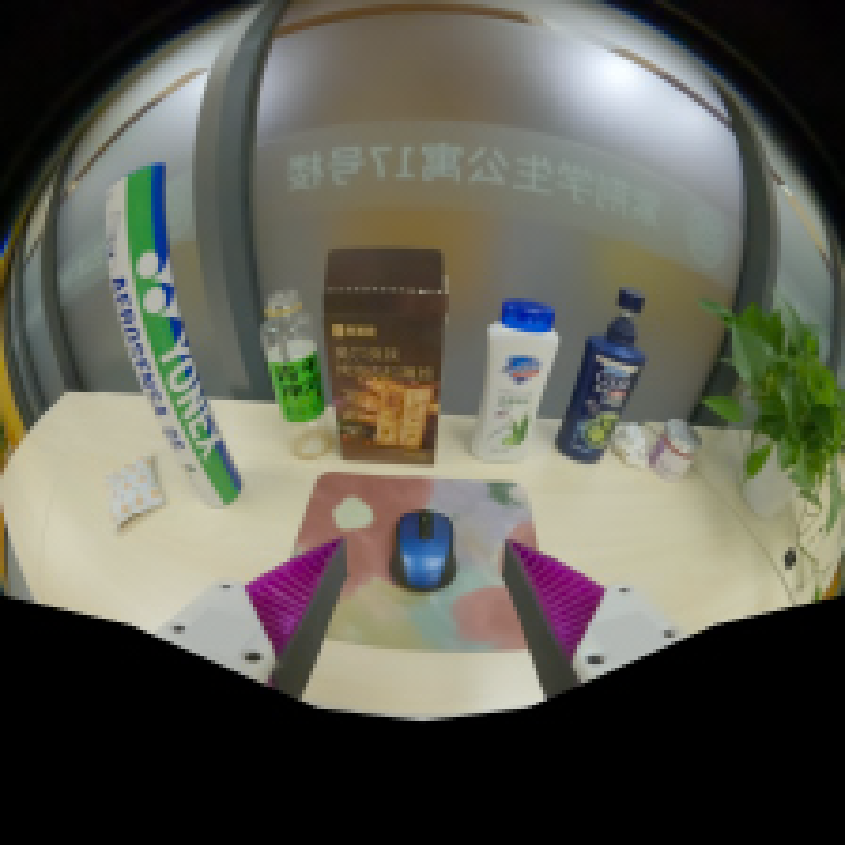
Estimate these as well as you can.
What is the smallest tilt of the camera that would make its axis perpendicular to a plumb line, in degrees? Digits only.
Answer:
39
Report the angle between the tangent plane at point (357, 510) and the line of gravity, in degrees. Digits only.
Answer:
89
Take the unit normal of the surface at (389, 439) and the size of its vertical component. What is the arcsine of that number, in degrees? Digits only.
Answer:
1
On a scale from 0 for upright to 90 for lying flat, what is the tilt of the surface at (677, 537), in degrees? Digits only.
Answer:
90
